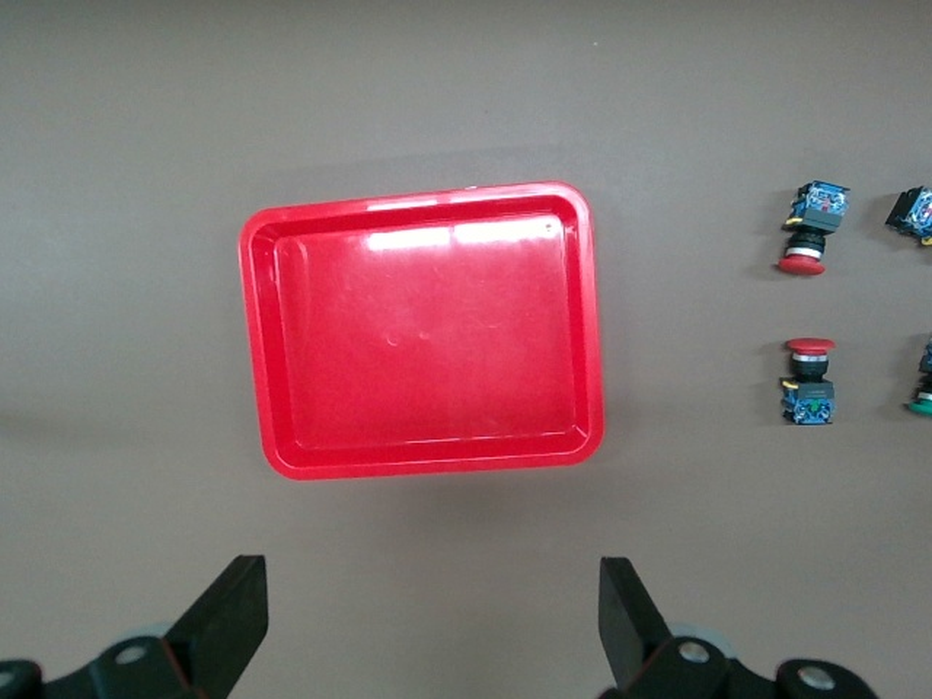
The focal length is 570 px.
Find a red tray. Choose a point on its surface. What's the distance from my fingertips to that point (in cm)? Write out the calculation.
Where the fingertips would meet: at (435, 569), depth ≈ 16.4 cm
Red tray: at (425, 324), depth ≈ 55.5 cm
Forward = object depth − fingertip depth = 55.5 − 16.4 = 39.1 cm
Right of the fingertips ≈ -3.3 cm
Down from the fingertips ≈ -9.3 cm
Distance = √(forward² + right² + down²) = √(39.1² + (-3.3)² + (-9.3)²) = 40.3 cm
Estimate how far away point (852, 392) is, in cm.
53.6
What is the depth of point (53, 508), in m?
0.605
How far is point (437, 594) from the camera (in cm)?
58.5
